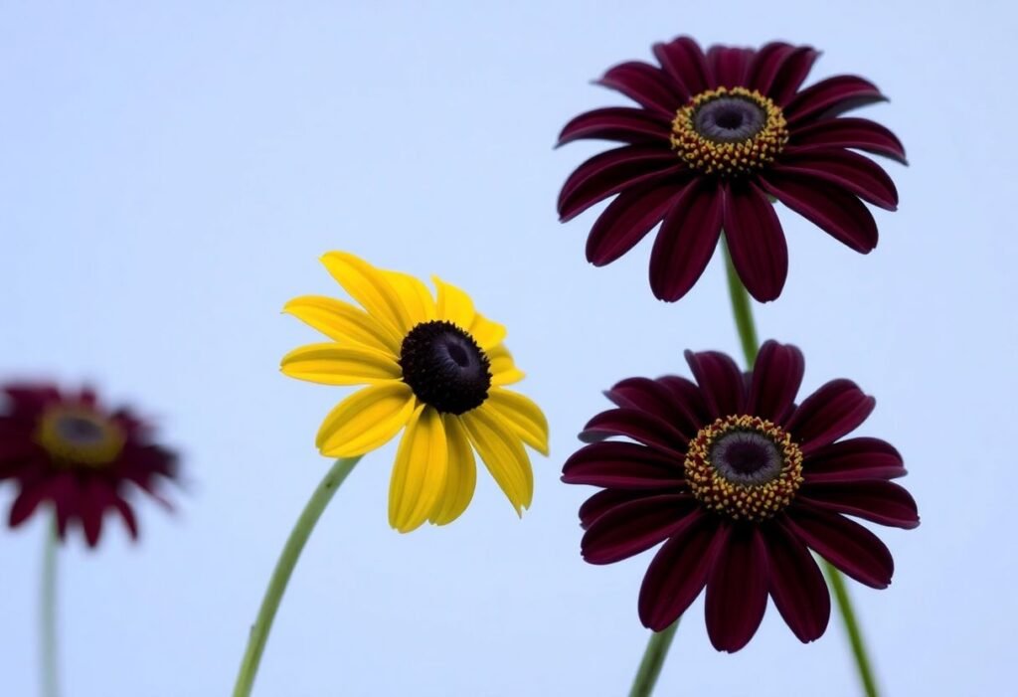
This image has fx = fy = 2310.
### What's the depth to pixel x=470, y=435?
46.7 cm

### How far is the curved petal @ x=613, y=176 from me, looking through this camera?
47.2 cm

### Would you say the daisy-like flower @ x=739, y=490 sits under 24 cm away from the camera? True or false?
False

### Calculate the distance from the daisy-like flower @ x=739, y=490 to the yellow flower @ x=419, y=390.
6.6 cm

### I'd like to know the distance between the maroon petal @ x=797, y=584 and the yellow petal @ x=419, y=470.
7.6 cm

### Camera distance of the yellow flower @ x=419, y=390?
45.6 cm

